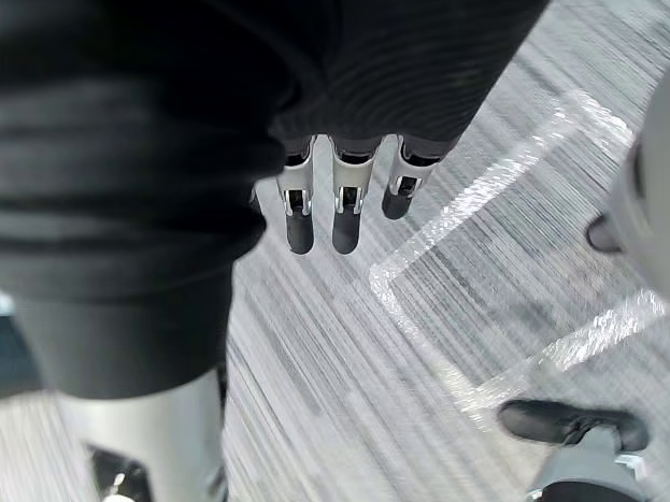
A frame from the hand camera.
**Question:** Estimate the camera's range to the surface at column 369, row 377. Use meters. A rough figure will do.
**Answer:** roughly 0.63 m

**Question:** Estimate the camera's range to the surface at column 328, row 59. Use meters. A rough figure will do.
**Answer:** roughly 0.06 m

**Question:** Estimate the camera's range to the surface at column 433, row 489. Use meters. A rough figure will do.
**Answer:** roughly 0.57 m

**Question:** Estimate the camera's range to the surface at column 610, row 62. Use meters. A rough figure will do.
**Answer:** roughly 0.47 m

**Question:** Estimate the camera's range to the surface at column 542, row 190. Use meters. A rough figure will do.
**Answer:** roughly 0.51 m

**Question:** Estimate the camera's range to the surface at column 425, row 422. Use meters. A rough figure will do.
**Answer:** roughly 0.58 m

